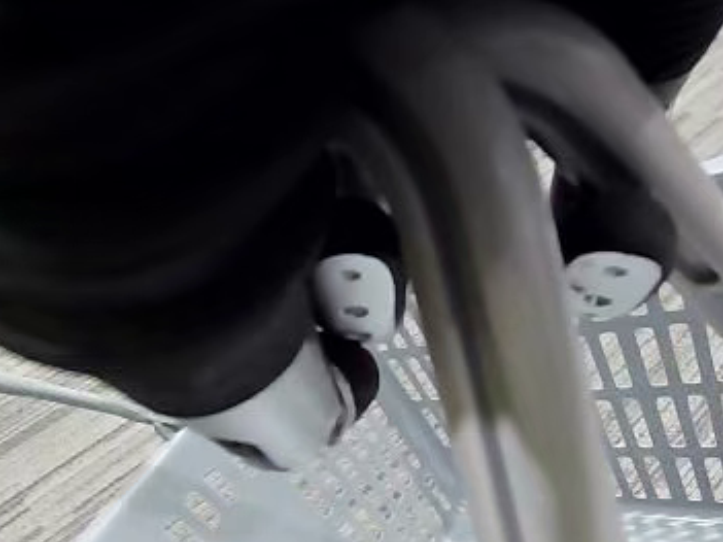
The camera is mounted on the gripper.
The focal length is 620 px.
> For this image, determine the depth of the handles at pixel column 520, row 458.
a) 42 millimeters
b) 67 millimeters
b
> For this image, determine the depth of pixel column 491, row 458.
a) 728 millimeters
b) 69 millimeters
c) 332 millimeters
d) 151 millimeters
b
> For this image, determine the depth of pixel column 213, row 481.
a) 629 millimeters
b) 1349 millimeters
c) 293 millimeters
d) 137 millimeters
c
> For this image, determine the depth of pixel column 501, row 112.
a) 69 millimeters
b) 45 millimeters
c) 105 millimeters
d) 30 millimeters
a
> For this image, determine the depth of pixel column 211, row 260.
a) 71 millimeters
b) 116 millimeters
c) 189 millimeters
a
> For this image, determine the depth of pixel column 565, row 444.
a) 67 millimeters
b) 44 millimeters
a
